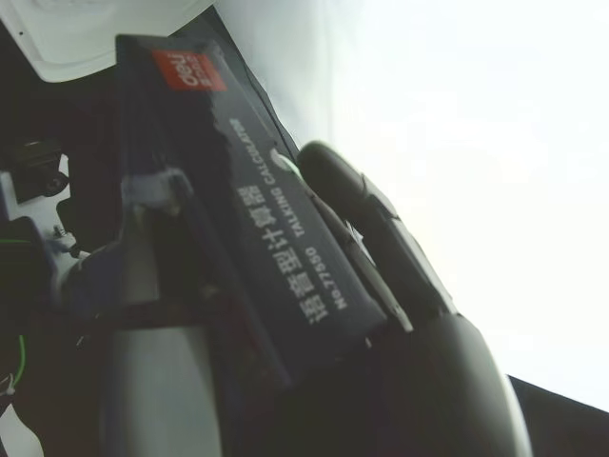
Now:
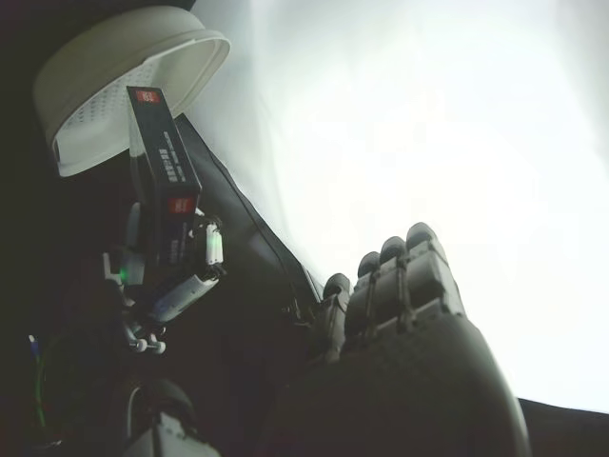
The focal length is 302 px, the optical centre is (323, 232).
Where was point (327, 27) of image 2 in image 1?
out of view
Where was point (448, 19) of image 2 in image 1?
out of view
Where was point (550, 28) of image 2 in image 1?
out of view
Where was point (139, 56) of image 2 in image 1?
out of view
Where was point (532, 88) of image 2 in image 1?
out of view
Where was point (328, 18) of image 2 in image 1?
out of view
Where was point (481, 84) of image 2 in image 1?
out of view
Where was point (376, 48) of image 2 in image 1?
out of view
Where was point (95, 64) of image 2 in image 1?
out of view
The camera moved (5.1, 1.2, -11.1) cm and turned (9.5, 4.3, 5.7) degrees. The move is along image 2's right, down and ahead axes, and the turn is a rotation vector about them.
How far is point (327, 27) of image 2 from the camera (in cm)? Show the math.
Same point in image 1: out of view, so can't triangulate
Estimated depth ≈ 29.6 cm
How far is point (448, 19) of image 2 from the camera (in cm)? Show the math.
Same point in image 1: out of view, so can't triangulate
Estimated depth ≈ 24.7 cm
